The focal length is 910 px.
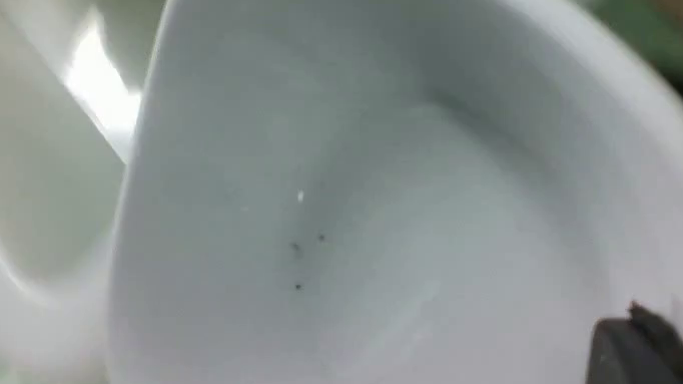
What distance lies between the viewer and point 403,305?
0.652 feet

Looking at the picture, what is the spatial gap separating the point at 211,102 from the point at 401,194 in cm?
4.6

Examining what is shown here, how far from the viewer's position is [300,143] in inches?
8.16

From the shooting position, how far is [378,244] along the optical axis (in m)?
0.20

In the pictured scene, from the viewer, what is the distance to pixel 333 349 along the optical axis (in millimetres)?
208

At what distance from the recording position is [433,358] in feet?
0.63

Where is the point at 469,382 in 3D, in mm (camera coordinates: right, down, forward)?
(26, 38, 186)

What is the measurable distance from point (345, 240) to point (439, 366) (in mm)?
36

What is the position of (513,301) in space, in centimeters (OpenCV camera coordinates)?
(3.4, 2.1, 18.0)

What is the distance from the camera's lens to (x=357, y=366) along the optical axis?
8.03 inches

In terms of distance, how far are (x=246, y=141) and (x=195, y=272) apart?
3.2 centimetres

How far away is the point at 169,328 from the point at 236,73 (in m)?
0.06

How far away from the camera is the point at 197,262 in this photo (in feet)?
0.69

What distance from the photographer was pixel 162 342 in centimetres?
20.2

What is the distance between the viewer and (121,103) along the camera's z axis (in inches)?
17.76

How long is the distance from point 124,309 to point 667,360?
0.434 ft

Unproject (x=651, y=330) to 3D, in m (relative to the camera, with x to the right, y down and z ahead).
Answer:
(0.036, 0.016, 0.106)

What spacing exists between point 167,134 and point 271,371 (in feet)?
0.19
